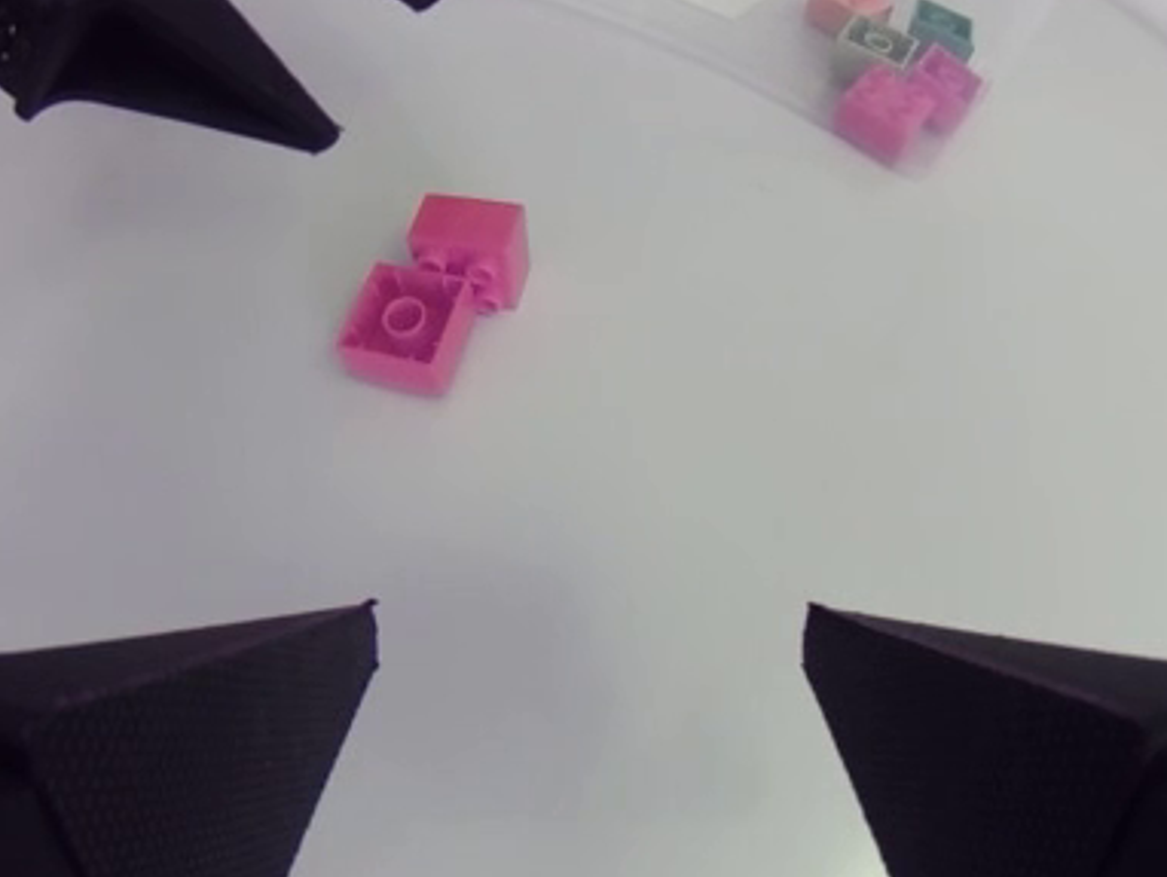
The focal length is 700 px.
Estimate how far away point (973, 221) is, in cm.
24.5
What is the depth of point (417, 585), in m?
0.188
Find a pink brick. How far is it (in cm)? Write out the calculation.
Pixel: (404, 331)
Opposite edges: (388, 386), (426, 270)
Span in the image = √((426 - 388)² + (386 - 270)²) = 122 px
True span ≈ 3.7 cm
Depth = focal length × true span / span in the image = 700 × 3.7 / 122 = 21.2 cm
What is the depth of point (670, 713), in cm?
17.6
